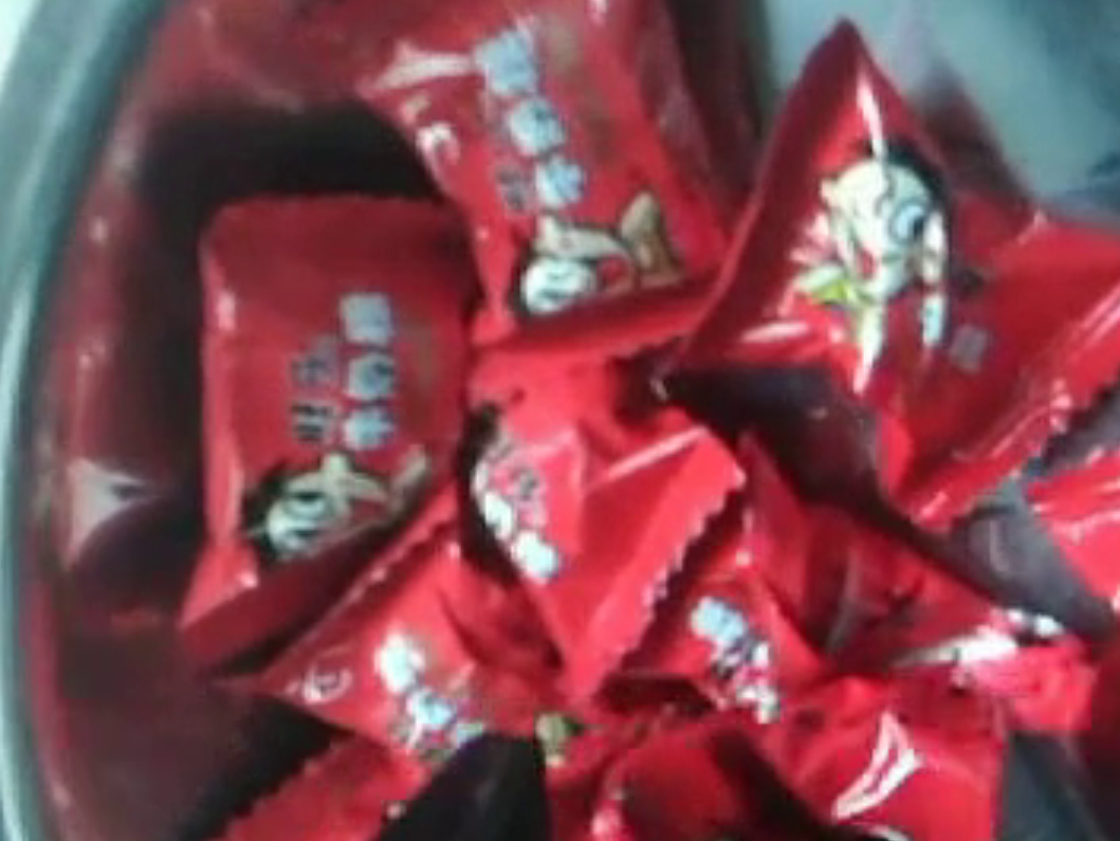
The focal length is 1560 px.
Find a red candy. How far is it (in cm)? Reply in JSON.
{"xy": [331, 344], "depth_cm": 13.0}
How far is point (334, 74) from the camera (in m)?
0.122
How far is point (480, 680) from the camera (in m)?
0.139
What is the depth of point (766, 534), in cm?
12.9
